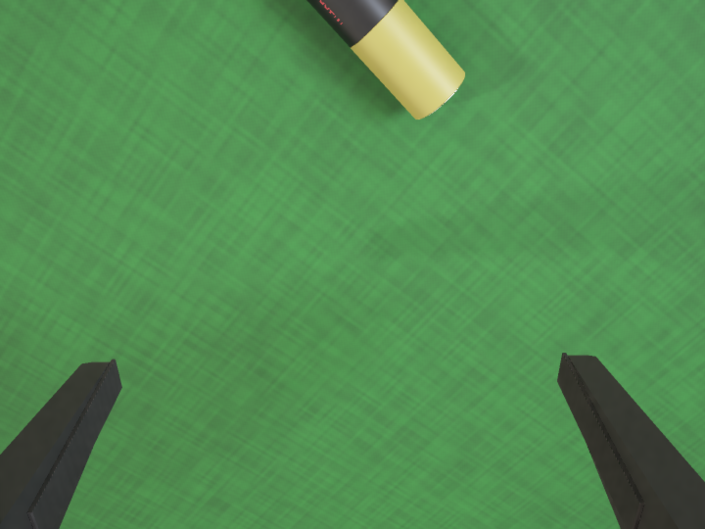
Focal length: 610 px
For this image, is the battery at (396, 50) less than 3 inches away from the camera? Answer yes or no. -> no
camera-to-spot at (636, 306) minus camera-to-spot at (524, 13)? Tell me briefly. -> Estimated 1.3 inches.
How far is the spot at (585, 204) from me, looking through this camera? Answer in a sentence. -> Its depth is about 6.0 inches.
Is the gap between the camera and the spot at (183, 124) smaller than 10 inches? Answer yes or no. -> yes
What is the distance between the camera and the spot at (465, 222)? Answer in a sentence. -> The spot at (465, 222) sits about 6.1 inches away.
hey which is further back, the spot at (661, 420) or the spot at (588, 165)
Answer in a sentence. -> That would be the spot at (661, 420).
How far do you reckon the battery at (396, 50) is from the spot at (465, 222)? Tell me briefly. -> 2.0 inches or so.
